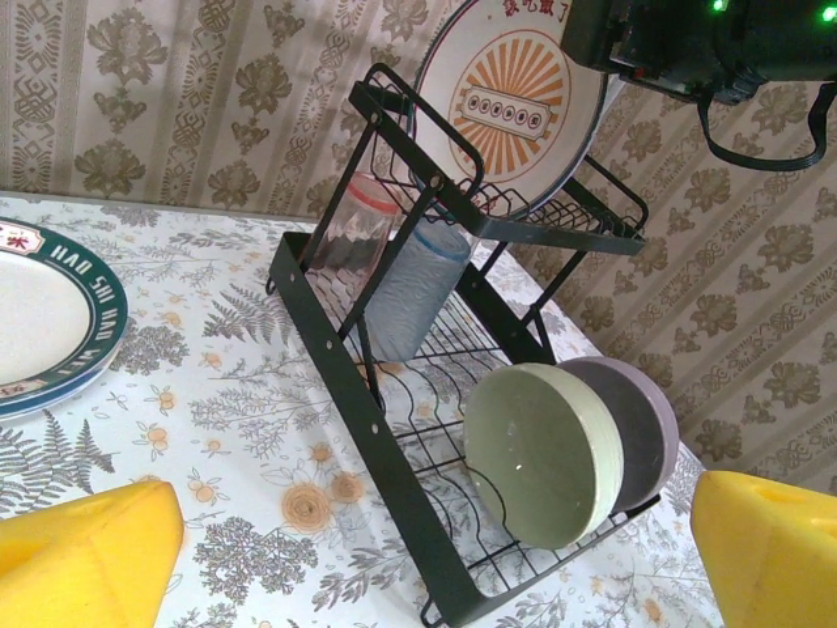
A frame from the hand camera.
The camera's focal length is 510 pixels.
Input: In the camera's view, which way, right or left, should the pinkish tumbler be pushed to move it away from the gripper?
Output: Left.
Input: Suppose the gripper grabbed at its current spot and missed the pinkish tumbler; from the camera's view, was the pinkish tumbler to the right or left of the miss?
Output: Left.
